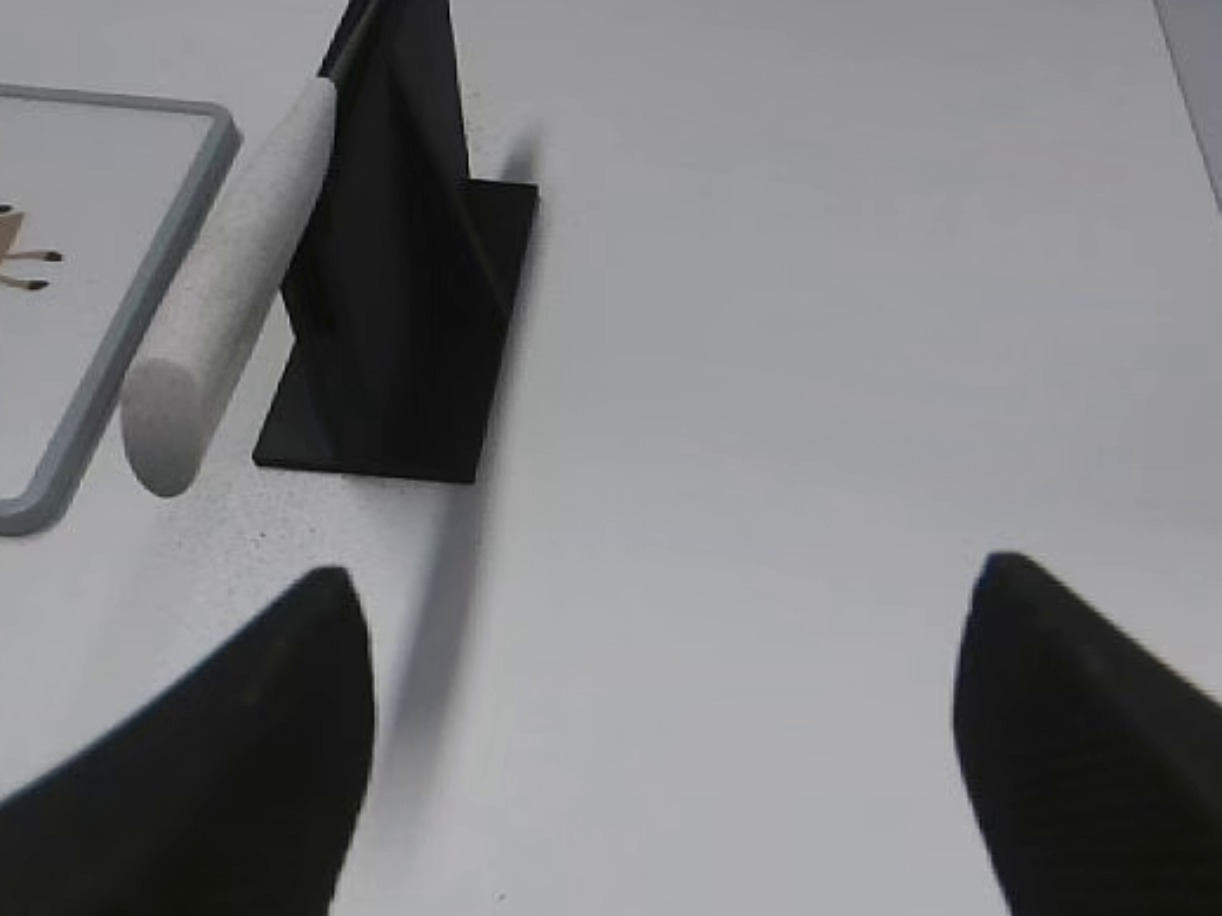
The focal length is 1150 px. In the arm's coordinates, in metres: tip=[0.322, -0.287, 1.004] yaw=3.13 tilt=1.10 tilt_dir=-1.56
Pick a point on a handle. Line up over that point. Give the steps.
Handle: pixel (234, 281)
Where the gripper would land: below the picture
Error right in the picture ≈ -0.102 m
Error up in the picture ≈ 0.138 m
Picture right, in the arm's axes = (cos(yaw), sin(yaw)) = (cos(3.13), sin(3.13)) = (-1.000, 0.012)
Picture up, in the arm's axes = (-sin(yaw), cos(yaw)) = (-0.012, -1.000)
Move = error right × picture right + error up × picture up = -0.102 × (-1.000, 0.012) + 0.138 × (-0.012, -1.000) = (0.100, -0.139) m
New position = tip + move = (0.322, -0.287) + (0.100, -0.139) = (0.422, -0.426) m
Distance to move = √(0.100² + (-0.139)²) = 0.171 m
Lined up already (within 0.02 m)? 0.171 ≥ 0.02, so no
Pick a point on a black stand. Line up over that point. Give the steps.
Black stand: pixel (408, 246)
Where the gripper would land: below the picture
Error right in the picture ≈ -0.093 m
Error up in the picture ≈ 0.243 m
Picture right, in the arm's axes = (cos(yaw), sin(yaw)) = (cos(3.13), sin(3.13)) = (-1.000, 0.012)
Picture up, in the arm's axes = (-sin(yaw), cos(yaw)) = (-0.012, -1.000)
Move = error right × picture right + error up × picture up = -0.093 × (-1.000, 0.012) + 0.243 × (-0.012, -1.000) = (0.090, -0.244) m
New position = tip + move = (0.322, -0.287) + (0.090, -0.244) = (0.412, -0.531) m
Distance to move = √(0.090² + (-0.244)²) = 0.260 m
Lined up already (within 0.02 m)? 0.260 ≥ 0.02, so no
